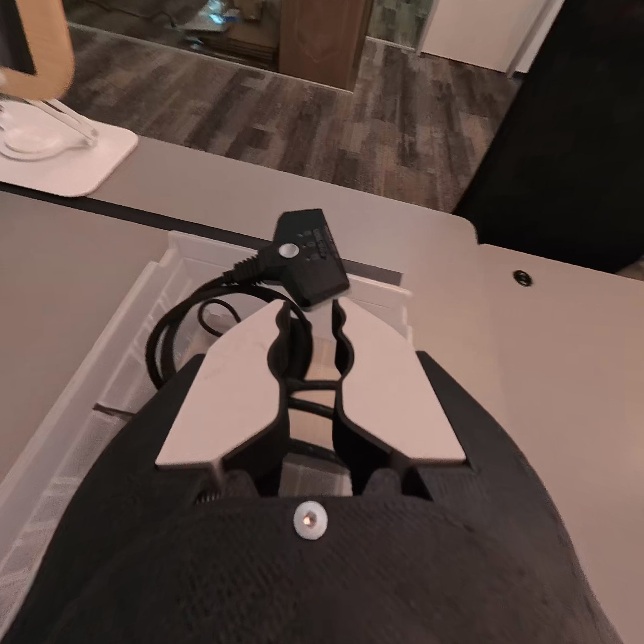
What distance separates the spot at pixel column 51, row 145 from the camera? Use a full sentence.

The image puts the spot at pixel column 51, row 145 at a depth of 390 mm.

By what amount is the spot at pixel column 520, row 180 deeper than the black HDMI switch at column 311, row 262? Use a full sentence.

The difference in camera distance, the spot at pixel column 520, row 180 minus the black HDMI switch at column 311, row 262, is 336 mm.

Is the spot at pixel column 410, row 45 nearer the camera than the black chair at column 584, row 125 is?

No

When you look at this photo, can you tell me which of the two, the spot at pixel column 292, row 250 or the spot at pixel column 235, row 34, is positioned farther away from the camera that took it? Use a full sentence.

Between the spot at pixel column 292, row 250 and the spot at pixel column 235, row 34, the one lying at greater depth is the spot at pixel column 235, row 34.

